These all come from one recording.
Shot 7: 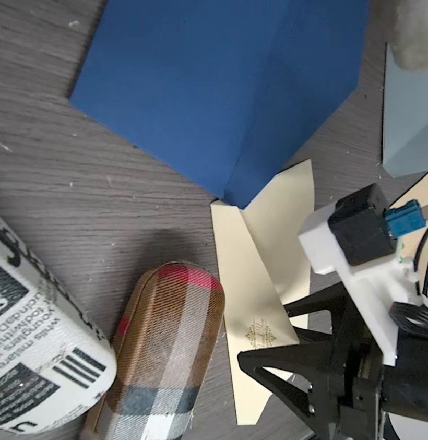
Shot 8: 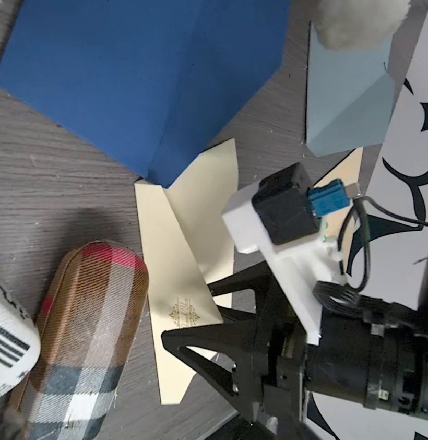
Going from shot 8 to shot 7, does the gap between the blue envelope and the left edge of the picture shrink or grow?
Grow
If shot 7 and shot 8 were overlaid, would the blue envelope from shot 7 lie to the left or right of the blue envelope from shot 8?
Right
